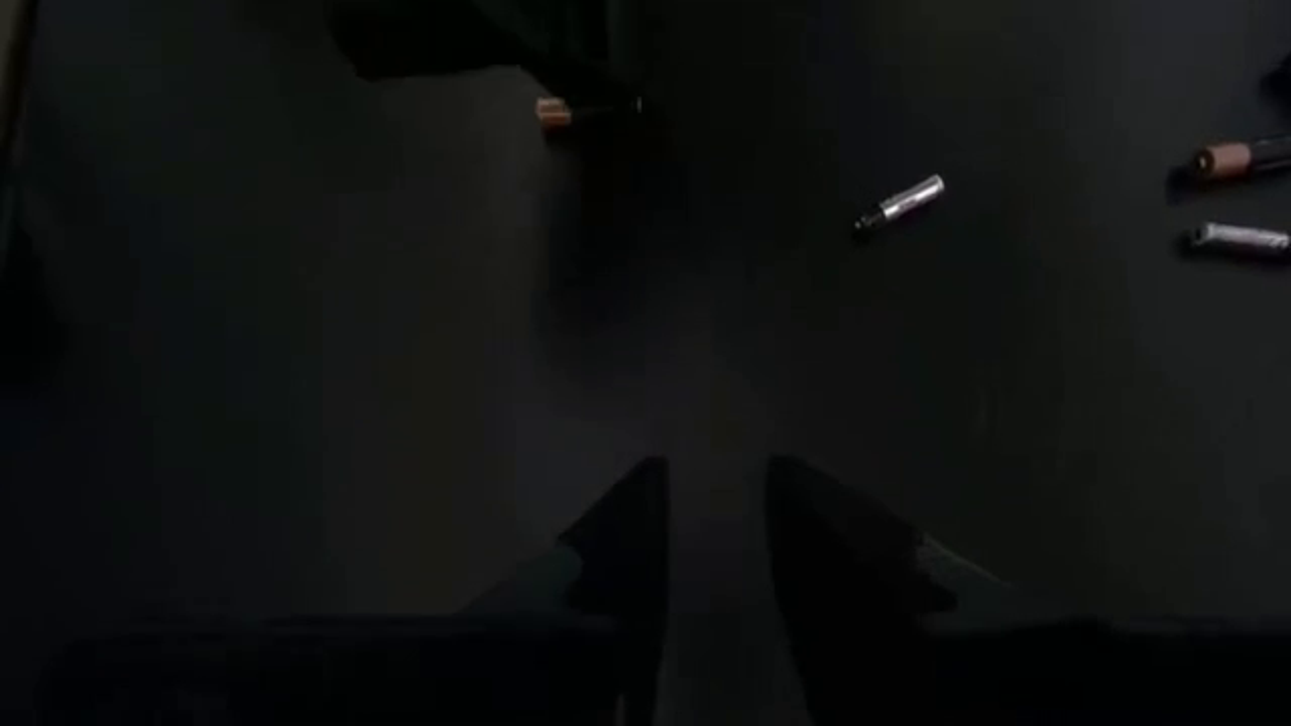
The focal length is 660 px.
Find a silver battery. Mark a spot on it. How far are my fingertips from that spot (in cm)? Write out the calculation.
Where the fingertips would meet: pixel (714, 477), depth ≈ 10.9 cm
Silver battery: pixel (902, 202), depth ≈ 28.3 cm
Ahead = object depth − fingertip depth = 28.3 − 10.9 = 17.4 cm
Right of the fingertips ≈ 9.9 cm
Down from the fingertips ≈ -9.0 cm
Distance = √(ahead² + right² + down²) = √(17.4² + 9.9² + (-9.0)²) = 21.9 cm
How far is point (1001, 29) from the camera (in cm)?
32.2
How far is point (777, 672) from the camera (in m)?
0.236
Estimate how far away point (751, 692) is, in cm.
23.4
